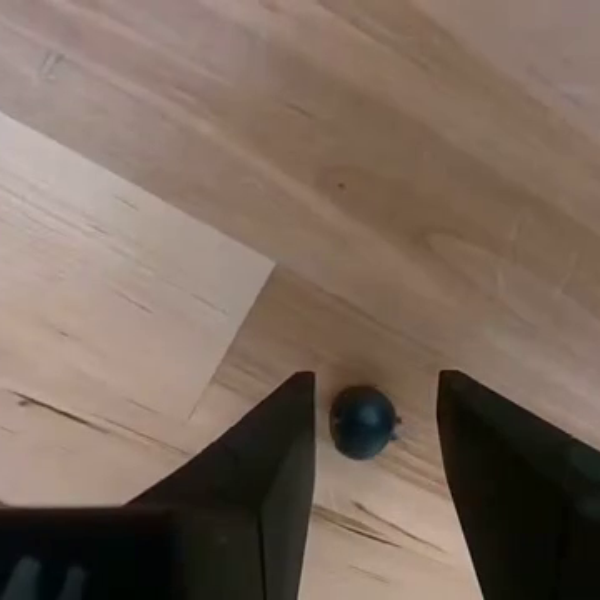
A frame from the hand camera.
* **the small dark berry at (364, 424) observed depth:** 11.5 cm
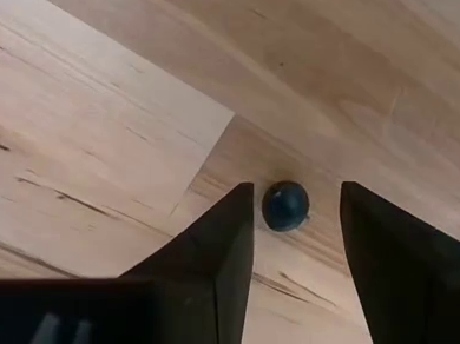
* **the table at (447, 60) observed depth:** 10.7 cm
